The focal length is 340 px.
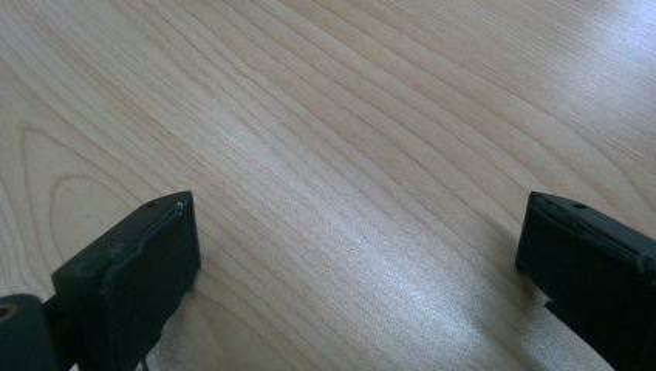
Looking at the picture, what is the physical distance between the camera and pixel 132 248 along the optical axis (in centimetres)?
6.1

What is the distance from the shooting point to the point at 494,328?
90 millimetres

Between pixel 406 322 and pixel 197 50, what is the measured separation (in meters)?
0.13

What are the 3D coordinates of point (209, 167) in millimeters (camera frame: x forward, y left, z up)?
(113, 39, 6)

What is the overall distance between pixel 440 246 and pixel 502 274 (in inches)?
0.73

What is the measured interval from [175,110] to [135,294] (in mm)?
82

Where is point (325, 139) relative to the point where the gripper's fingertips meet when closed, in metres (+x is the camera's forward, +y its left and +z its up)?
(0.005, 0.009, 0.022)

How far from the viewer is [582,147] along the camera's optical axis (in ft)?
0.38

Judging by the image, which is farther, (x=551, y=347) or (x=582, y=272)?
(x=551, y=347)

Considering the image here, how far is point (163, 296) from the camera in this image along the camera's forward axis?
0.07 m

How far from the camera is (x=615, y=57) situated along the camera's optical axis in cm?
13.4

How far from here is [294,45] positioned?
0.453 feet

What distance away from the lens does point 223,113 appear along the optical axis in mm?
123

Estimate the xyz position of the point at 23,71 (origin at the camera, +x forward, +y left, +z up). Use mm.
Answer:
(133, 121, 45)

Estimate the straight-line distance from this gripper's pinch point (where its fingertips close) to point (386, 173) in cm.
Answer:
1.5

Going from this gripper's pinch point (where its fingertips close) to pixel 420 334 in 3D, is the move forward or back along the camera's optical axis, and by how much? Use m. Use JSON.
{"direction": "back", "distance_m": 0.023}

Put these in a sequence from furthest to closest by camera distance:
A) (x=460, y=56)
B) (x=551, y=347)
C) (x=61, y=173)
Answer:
1. (x=460, y=56)
2. (x=61, y=173)
3. (x=551, y=347)

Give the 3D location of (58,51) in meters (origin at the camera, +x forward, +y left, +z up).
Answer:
(0.138, 0.111, 0.055)

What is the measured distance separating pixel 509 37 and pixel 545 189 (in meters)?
0.07

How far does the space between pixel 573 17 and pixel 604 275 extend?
0.13 metres

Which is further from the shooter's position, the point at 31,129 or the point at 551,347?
the point at 31,129

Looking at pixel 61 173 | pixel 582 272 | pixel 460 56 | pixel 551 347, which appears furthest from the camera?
pixel 460 56

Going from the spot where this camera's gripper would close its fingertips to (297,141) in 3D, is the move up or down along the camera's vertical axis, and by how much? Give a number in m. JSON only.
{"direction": "up", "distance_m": 0.022}

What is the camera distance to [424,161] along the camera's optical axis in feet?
0.37

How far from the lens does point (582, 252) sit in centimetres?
6.6

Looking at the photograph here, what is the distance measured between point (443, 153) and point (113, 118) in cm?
11.9

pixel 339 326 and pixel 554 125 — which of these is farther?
pixel 554 125
